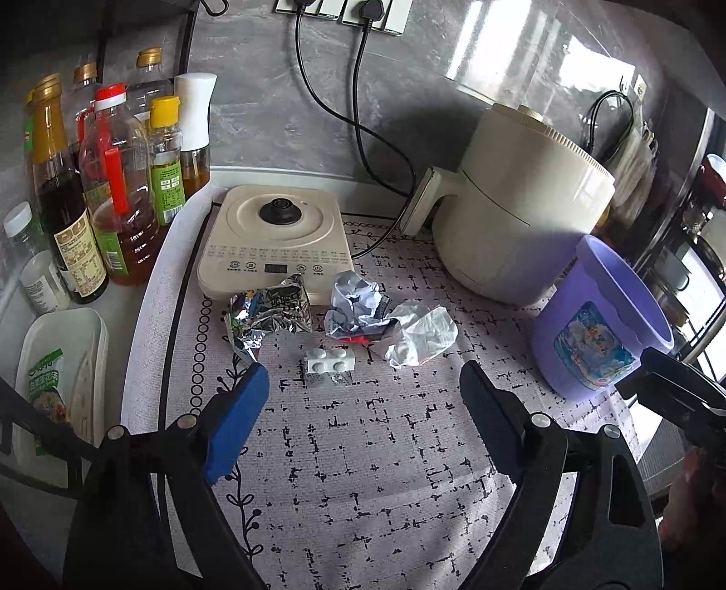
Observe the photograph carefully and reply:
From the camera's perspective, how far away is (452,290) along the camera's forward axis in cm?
37.6

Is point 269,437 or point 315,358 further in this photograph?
point 315,358

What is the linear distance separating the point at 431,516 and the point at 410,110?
19.77 inches

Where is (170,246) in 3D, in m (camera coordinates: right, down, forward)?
(-0.214, -0.050, 0.255)

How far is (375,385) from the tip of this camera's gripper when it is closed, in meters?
0.128

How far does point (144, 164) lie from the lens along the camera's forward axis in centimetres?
18.9

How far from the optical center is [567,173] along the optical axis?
23.1cm

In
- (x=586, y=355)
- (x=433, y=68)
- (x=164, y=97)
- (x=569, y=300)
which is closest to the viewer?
(x=164, y=97)

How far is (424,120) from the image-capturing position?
378mm

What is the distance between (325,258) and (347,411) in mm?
167

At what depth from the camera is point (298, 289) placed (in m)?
0.249

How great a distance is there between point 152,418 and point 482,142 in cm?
47.2

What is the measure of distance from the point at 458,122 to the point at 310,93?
0.798ft

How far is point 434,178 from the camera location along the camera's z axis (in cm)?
33.7

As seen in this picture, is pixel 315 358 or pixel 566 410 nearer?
pixel 315 358

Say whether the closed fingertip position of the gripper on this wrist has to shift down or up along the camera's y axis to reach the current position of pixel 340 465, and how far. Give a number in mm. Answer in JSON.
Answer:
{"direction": "down", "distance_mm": 101}

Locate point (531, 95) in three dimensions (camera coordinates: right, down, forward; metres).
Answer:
(0.309, -0.359, 0.346)

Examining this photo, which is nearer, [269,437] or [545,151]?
[269,437]

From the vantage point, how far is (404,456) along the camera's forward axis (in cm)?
20.4

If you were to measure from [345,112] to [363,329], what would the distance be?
1.027 ft

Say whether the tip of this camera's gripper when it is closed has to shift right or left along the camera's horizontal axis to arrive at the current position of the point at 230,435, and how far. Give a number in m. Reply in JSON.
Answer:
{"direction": "left", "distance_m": 0.043}

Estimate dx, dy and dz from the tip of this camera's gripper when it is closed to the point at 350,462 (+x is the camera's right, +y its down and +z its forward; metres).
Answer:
(-0.009, 0.100, 0.060)

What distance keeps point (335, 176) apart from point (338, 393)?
33.6 cm

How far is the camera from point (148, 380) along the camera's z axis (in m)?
0.177

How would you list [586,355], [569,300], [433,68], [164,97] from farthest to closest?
[433,68] → [569,300] → [586,355] → [164,97]

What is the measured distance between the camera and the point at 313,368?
0.223 metres

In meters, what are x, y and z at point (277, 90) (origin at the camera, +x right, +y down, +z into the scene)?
(-0.117, -0.278, 0.302)
